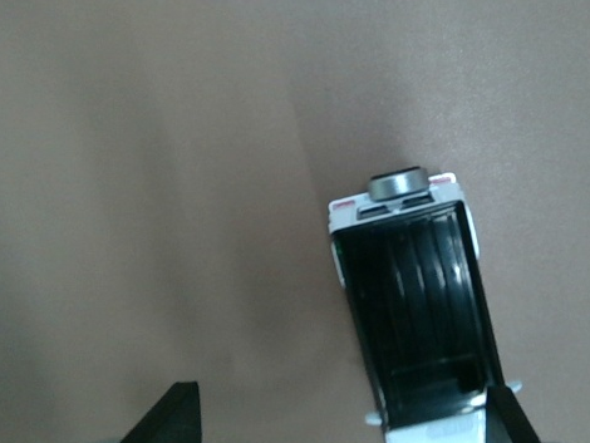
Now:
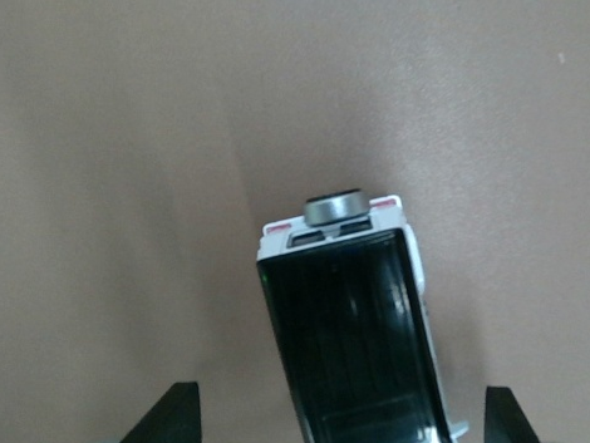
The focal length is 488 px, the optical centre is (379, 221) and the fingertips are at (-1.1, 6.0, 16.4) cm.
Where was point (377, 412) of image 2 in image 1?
[440, 368]
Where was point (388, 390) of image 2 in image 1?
[449, 349]
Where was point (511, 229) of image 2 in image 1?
[558, 201]
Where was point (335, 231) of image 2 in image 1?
[399, 205]
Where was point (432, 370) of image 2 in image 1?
[490, 332]
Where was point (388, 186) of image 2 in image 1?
[441, 163]
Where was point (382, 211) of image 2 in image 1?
[441, 186]
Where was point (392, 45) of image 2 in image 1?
[444, 30]
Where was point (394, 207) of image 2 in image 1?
[451, 183]
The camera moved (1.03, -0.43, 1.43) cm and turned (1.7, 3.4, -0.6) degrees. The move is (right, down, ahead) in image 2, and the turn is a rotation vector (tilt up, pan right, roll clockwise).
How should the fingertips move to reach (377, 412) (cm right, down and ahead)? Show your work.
In image 1: (440, 368)
Lens distortion: small
With the camera's turn undone = (440, 368) rotated by (-1.7, -3.4, 0.6) degrees = (410, 384)
Shift in x = 410 − 377 = 33 px
Pixels from centre = 410 − 379 = 31 px
Depth = (focal length × move right − pixels from centre × move ahead) / shift = (488 × 1.03 − 31 × 1.43) / 33 = (502.64 − 44.33) / 33 = 458.31 / 33 = 13.9 cm
Right of the camera = (x − centre x) × depth / focal length = (377 − 379) × 13.9 / 488 = -0.1 cm
Down from the camera = (y − centre y) × depth / focal length = (412 − 221) × 13.9 / 488 = 5.4 cm
Offset = (right, down, depth) − fingertips = (-0.1, 5.4, 13.9) − (-1.1, 6.0, 16.4) = (1.0, -0.6, -2.5) cm
Would closing now pinch that exact spot? yes
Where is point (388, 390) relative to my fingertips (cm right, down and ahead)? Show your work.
In image 1: (449, 349)
Lens distortion: small
With the camera's turn undone = (449, 349) rotated by (-1.7, -3.4, 0.6) degrees = (419, 364)
Shift in x = 419 − 388 = 31 px
Pixels from centre = 419 − 379 = 40 px
Depth = (focal length × move right − pixels from centre × move ahead) / shift = (488 × 1.03 − 40 × 1.43) / 31 = (502.64 − 57.2) / 31 = 445.44 / 31 = 14.4 cm
Right of the camera = (x − centre x) × depth / focal length = (388 − 379) × 14.4 / 488 = 0.3 cm
Down from the camera = (y − centre y) × depth / focal length = (390 − 221) × 14.4 / 488 = 5.0 cm
Offset = (right, down, depth) − fingertips = (0.3, 5.0, 14.4) − (-1.1, 6.0, 16.4) = (1.4, -1.0, -2.0) cm
Would closing now pinch that exact spot? maybe
